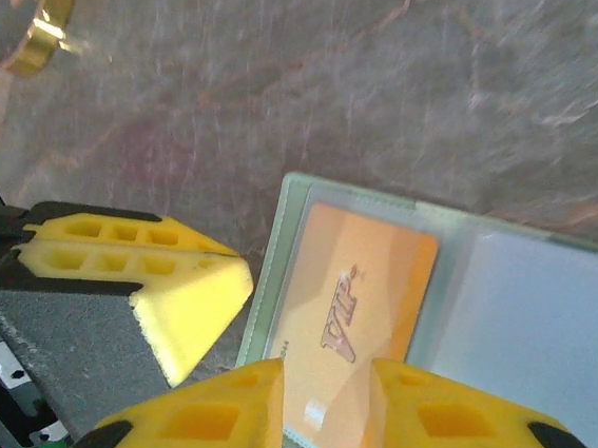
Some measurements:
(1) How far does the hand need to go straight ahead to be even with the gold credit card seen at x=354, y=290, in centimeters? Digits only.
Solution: 5.8
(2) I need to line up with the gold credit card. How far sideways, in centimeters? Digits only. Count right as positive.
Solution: 1.0
